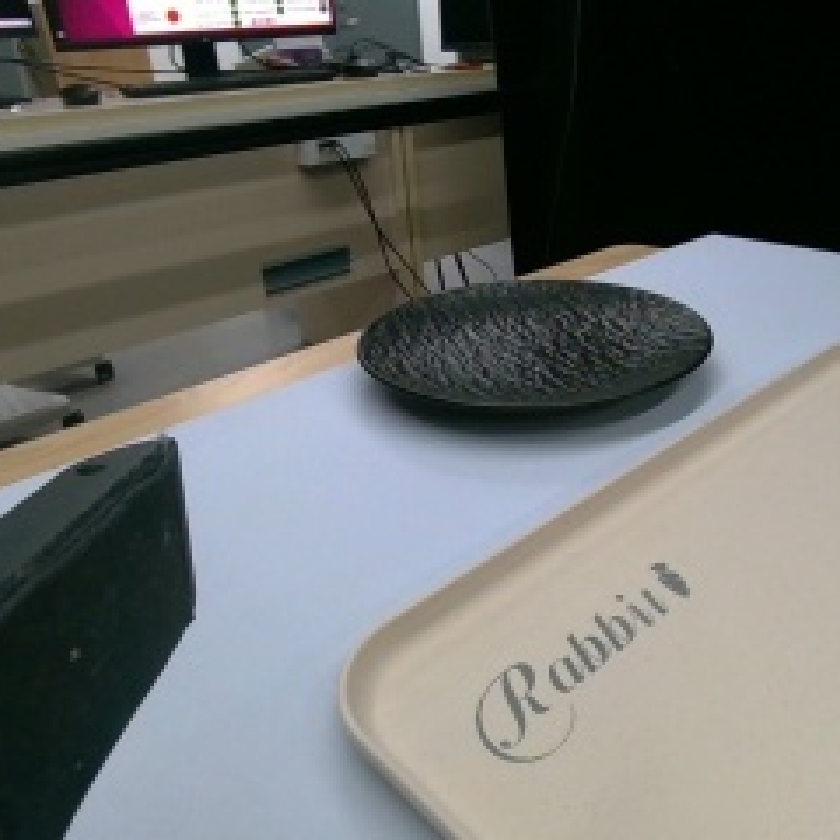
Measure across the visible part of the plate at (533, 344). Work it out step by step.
Physical span ≈ 19.9 cm
Opposite edges: (358, 346), (712, 346)
Span in the image = 712 − 358 = 354 px
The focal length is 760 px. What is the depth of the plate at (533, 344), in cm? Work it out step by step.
Distance = focal length × physical span ÷ span in the image = 760 × 19.9 ÷ 354 = 42.7 cm
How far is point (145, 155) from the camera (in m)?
1.016
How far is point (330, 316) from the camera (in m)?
1.992
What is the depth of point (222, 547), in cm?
31.1
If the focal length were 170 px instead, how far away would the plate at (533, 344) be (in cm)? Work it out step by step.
Distance = focal length × physical span ÷ span in the image = 170 × 19.9 ÷ 354 = 9.6 cm
